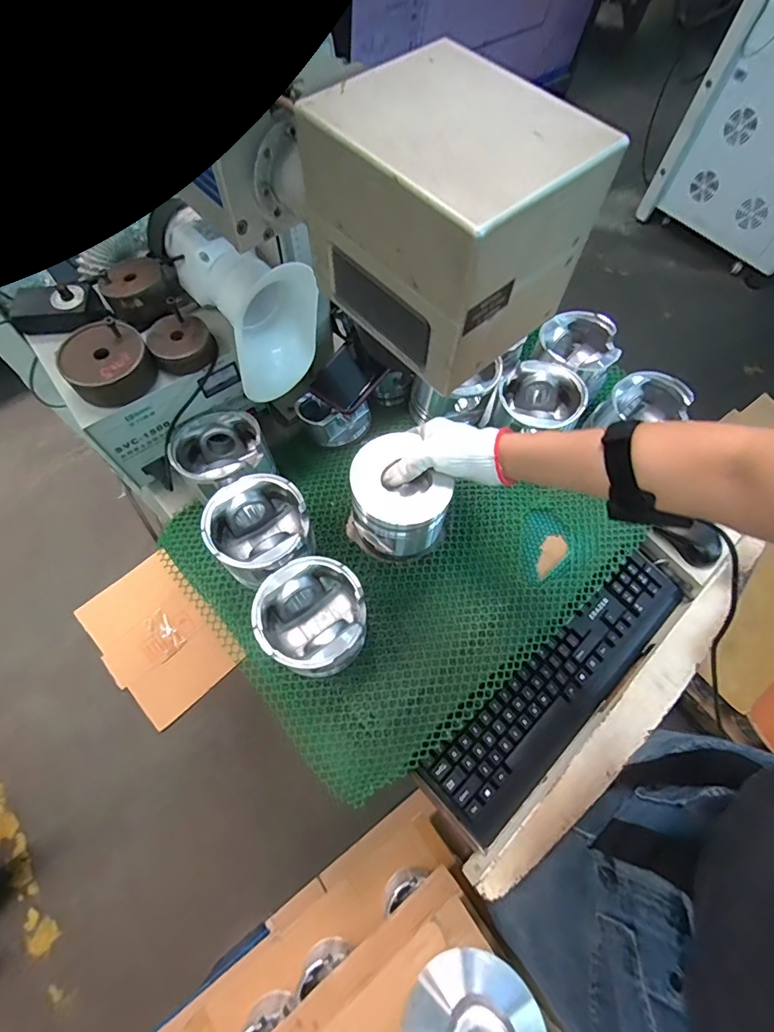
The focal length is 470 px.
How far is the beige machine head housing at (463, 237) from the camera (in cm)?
23.3
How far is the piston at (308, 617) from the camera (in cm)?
50.6
